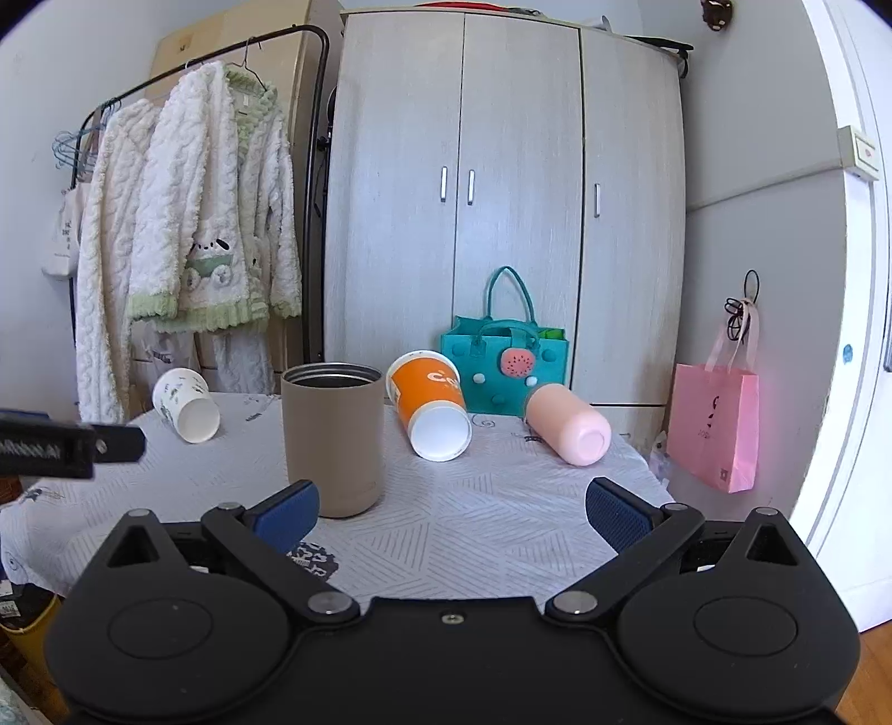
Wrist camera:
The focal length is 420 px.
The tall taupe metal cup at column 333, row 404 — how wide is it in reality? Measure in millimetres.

72 millimetres.

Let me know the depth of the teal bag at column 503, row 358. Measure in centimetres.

92.4 centimetres.

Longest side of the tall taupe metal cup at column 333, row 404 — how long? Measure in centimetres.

11.5 centimetres.

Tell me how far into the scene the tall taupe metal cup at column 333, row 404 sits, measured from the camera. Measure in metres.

0.262 metres.

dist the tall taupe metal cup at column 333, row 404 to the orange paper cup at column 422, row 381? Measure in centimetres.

17.4 centimetres.

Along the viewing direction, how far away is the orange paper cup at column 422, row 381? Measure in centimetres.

42.8 centimetres.

